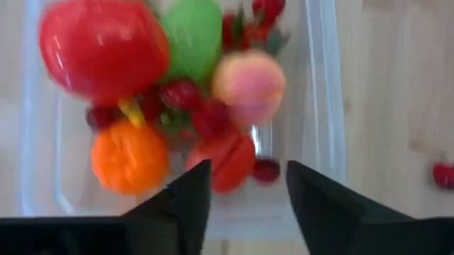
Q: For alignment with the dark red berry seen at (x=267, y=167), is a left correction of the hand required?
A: No
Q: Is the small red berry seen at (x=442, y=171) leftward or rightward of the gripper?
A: Right!
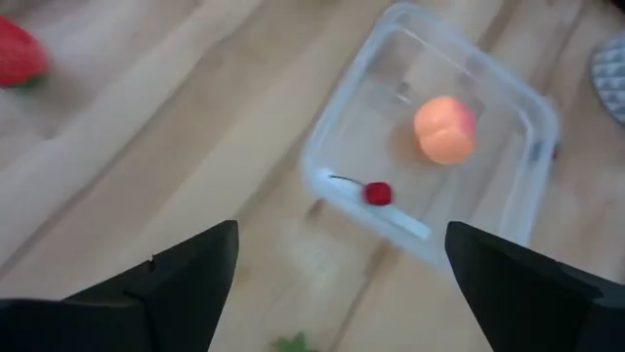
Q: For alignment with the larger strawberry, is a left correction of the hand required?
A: Yes
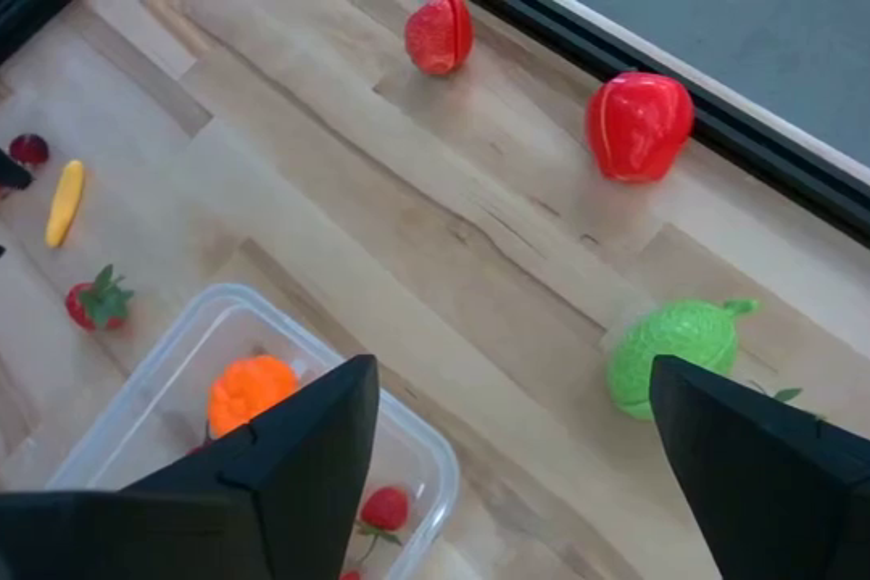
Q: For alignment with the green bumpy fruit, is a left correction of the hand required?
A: No
